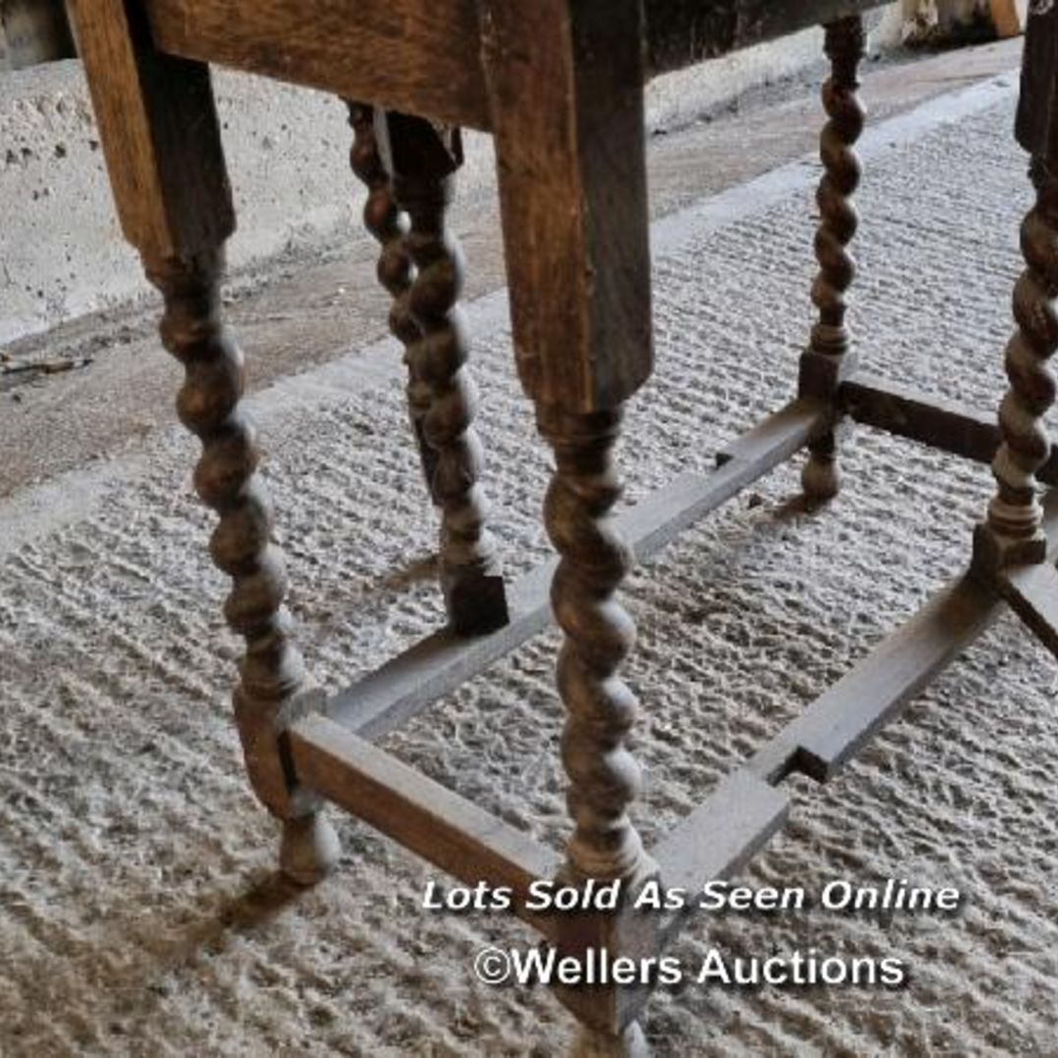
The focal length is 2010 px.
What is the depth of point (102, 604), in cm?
195.8
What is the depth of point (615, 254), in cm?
121.1
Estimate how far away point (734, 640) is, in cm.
191.2
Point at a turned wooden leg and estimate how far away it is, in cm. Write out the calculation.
Pixel: (242, 549)
Edges: (185, 261), (310, 882)
Apparent size = √((310 - 185)² + (882 - 261)²) = 633 px
True size ≈ 48.0 cm
Distance = focal length · true size / apparent size = 2010 · 48.0 / 633 = 152.4 cm
